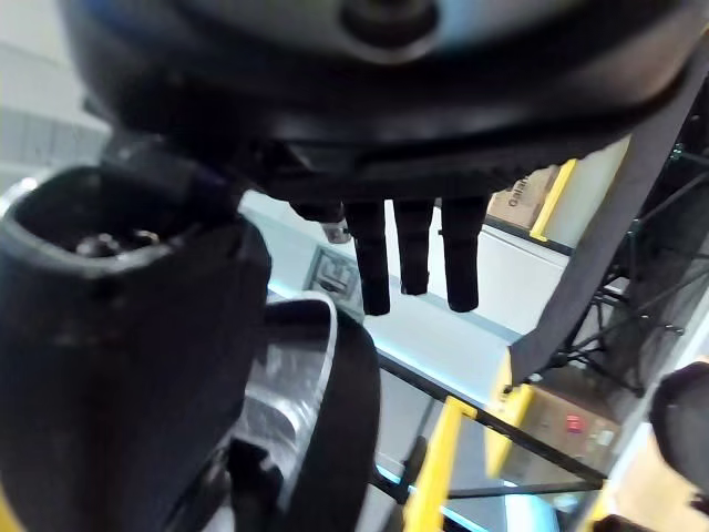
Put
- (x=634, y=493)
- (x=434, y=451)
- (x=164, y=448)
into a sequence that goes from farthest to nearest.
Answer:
(x=434, y=451), (x=634, y=493), (x=164, y=448)

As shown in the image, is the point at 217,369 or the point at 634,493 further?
the point at 634,493

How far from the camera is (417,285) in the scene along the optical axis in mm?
178

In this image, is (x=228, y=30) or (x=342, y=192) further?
(x=342, y=192)

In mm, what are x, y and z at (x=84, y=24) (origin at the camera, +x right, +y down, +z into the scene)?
(-37, -33, 44)

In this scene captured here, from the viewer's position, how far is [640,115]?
0.179 ft

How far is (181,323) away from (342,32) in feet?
0.18

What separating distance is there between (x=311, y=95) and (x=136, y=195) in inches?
1.39

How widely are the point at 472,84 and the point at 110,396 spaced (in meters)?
0.07

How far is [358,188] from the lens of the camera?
0.07 metres

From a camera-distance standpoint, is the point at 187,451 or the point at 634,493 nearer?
the point at 187,451

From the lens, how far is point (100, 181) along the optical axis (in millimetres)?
57

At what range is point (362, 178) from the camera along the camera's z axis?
67 mm

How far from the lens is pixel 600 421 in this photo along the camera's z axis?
4.948ft

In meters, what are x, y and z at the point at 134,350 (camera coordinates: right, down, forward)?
(-0.037, 0.013, 0.054)

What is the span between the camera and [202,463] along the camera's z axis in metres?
0.08

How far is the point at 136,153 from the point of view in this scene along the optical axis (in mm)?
57

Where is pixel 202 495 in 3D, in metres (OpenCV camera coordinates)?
(-0.047, 0.066, 0.097)

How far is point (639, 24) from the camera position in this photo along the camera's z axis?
4.2cm

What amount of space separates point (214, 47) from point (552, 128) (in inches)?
2.05

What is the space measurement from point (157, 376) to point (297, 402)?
0.12 metres

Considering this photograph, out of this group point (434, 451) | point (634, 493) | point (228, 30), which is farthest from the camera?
point (434, 451)

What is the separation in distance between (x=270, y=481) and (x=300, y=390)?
5.2cm
